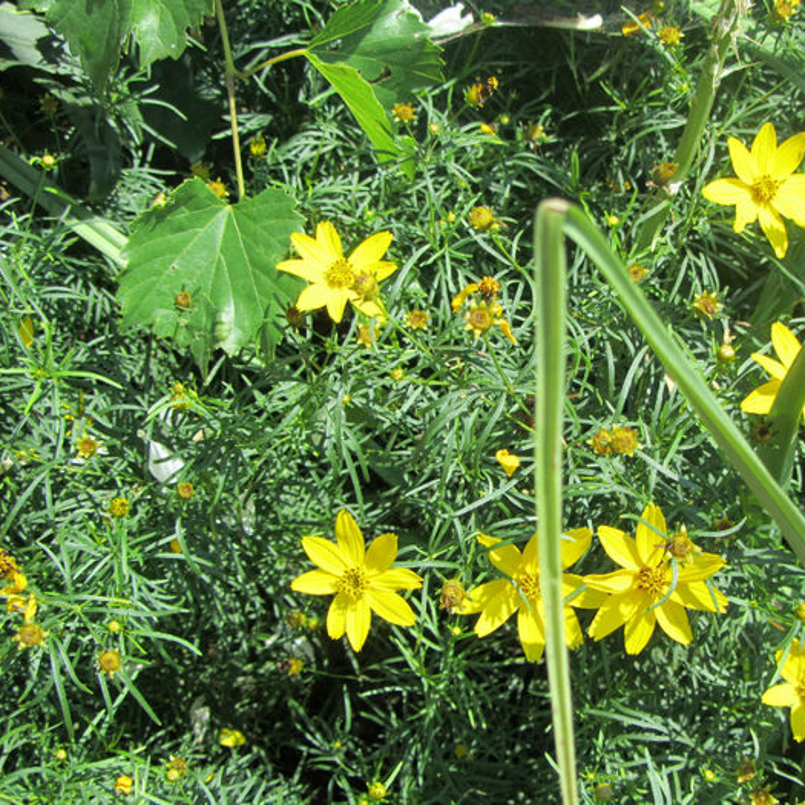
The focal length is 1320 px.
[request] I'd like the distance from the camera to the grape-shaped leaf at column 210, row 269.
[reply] 45.2 cm.
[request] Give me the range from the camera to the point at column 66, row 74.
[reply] 49.8 cm.
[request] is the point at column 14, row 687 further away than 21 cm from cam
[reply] Yes.
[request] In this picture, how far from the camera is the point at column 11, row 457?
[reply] 44.2 cm.
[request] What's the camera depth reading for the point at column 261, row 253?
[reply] 44.9 cm.
